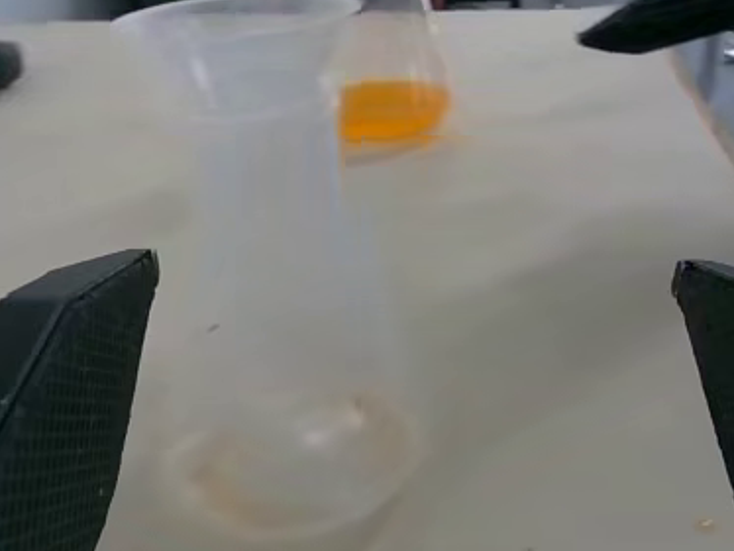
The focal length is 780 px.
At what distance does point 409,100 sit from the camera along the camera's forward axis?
47.9cm

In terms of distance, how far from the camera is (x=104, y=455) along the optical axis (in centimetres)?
8.3

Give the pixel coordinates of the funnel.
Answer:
(234, 32)

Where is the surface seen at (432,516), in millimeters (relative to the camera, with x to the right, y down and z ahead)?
(20, 73, 240)

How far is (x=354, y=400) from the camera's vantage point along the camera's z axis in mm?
286

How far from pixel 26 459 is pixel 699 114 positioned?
0.536 metres

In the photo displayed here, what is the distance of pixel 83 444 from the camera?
0.077 meters

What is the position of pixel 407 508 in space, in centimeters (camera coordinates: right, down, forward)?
(1.2, 7.2, 24.3)

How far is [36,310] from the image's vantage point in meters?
0.075

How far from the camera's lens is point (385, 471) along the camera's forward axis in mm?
256

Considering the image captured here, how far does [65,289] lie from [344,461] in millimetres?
192

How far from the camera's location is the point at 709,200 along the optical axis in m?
0.412

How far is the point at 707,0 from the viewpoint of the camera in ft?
1.092

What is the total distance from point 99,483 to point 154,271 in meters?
0.032
